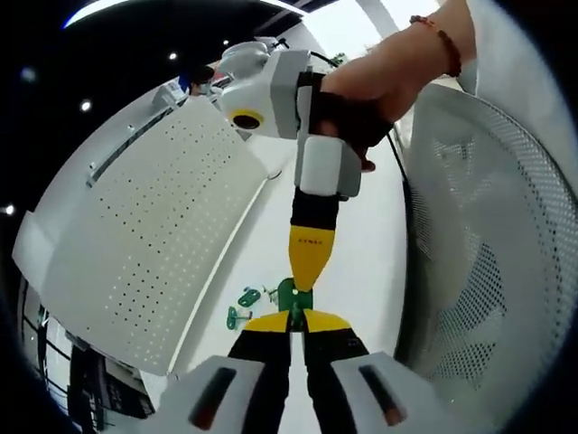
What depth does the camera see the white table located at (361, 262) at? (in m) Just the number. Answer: 0.252
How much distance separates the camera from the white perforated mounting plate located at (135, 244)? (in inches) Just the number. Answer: 11.8
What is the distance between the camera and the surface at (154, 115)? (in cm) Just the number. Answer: 176.4
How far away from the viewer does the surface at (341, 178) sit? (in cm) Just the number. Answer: 9.9
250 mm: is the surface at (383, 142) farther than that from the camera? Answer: yes
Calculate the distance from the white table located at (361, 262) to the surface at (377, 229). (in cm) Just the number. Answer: 5.9
